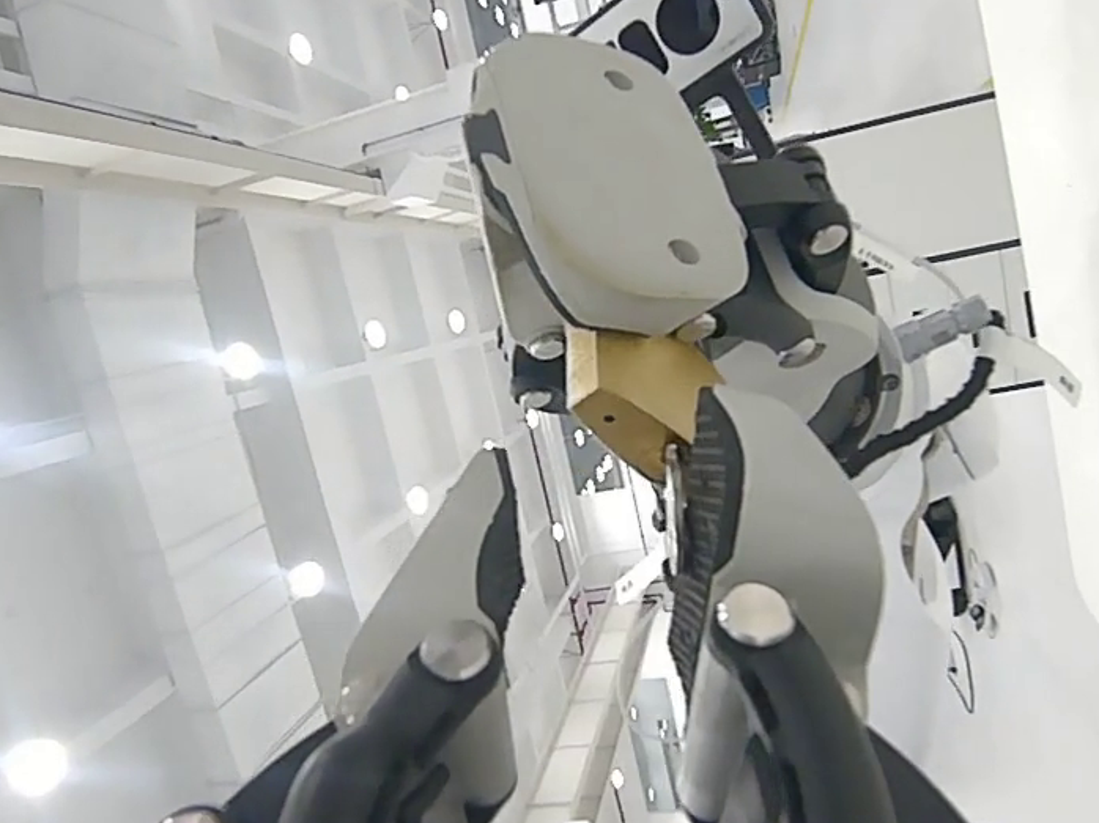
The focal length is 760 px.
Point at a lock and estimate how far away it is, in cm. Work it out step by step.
Pixel: (640, 394)
Edge pixels: (596, 437), (665, 337)
Size in the image = √((665 - 596)² + (437 - 337)²) = 121 px
True size ≈ 2.9 cm
Depth = focal length · true size / size in the image = 760 · 2.9 / 121 = 18.2 cm
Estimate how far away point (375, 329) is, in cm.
622.0
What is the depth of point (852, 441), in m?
0.239
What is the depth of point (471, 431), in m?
7.556
